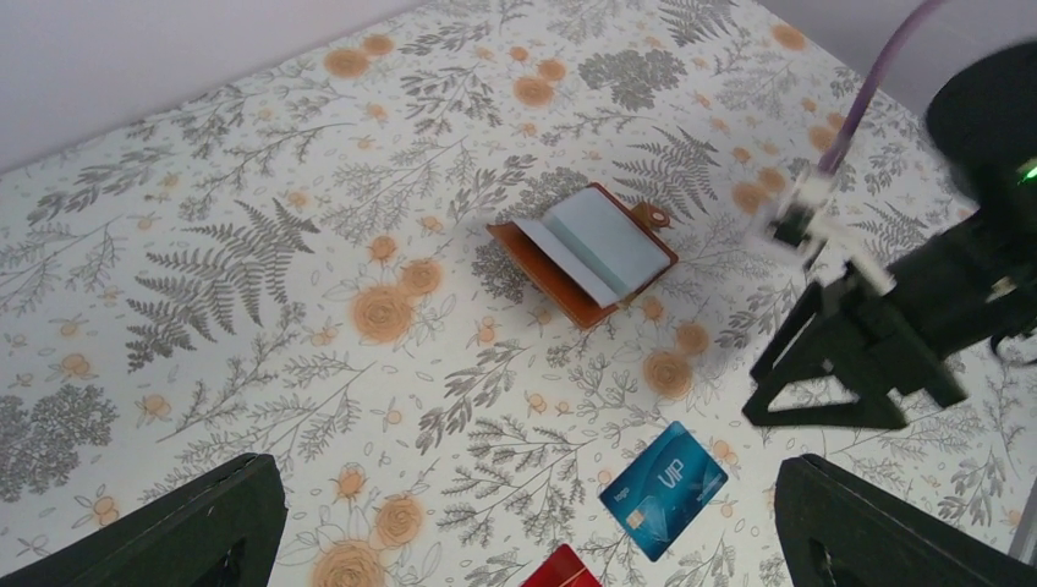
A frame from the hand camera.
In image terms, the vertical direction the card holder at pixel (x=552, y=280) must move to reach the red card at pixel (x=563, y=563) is down.
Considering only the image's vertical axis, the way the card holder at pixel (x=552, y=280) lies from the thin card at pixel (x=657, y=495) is up.
